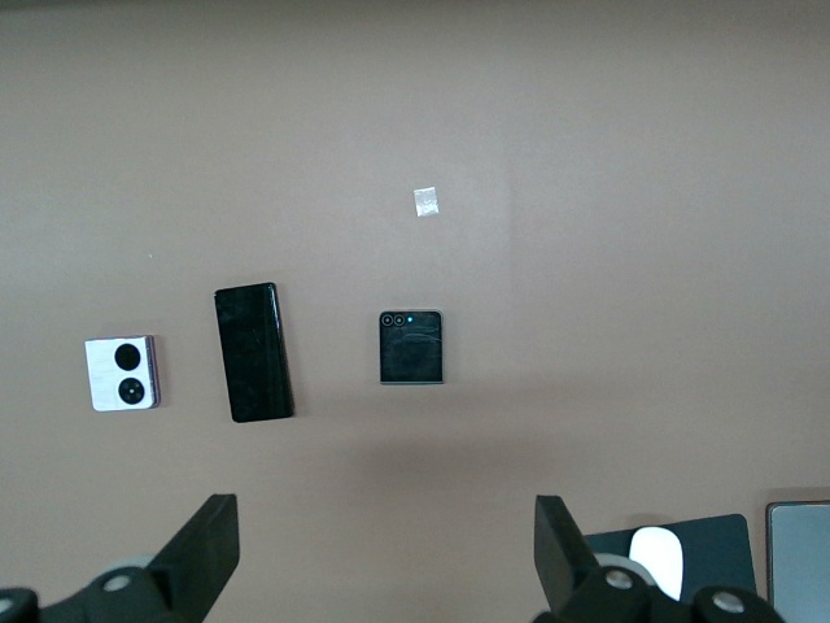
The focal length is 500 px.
Prompt: How far does the hand need to go straight ahead to be even with the black phone in m? Return JSON.
Response: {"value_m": 0.404}

